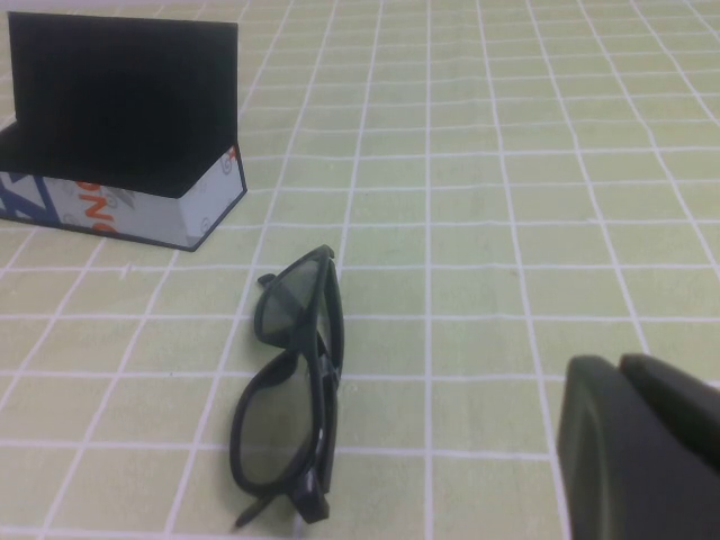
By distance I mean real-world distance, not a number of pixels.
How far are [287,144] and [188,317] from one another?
18.5 centimetres

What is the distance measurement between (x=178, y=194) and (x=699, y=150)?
336 millimetres

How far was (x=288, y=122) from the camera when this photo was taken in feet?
1.719

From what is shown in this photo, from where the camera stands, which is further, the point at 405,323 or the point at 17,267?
the point at 17,267

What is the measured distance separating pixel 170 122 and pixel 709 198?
326 millimetres

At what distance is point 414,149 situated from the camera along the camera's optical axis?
47.9 cm

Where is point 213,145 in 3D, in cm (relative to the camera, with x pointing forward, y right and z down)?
(41.0, -8.7, -8.3)

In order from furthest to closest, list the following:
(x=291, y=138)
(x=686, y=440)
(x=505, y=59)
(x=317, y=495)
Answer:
(x=505, y=59) → (x=291, y=138) → (x=317, y=495) → (x=686, y=440)

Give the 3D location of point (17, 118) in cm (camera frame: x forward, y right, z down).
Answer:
(44.8, -22.2, -10.8)

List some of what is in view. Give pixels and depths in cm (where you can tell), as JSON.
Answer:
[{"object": "case", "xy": [118, 125], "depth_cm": 42.0}, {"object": "glasses", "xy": [289, 396]}]

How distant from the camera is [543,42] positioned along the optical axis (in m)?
0.610

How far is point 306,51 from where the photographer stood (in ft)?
2.053

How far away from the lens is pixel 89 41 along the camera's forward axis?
0.413 metres

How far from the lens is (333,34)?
0.653 meters

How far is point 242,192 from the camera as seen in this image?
0.443 metres

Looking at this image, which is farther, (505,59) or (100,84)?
(505,59)

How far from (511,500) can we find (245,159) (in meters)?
0.312

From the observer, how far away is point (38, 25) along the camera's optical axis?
16.64 inches
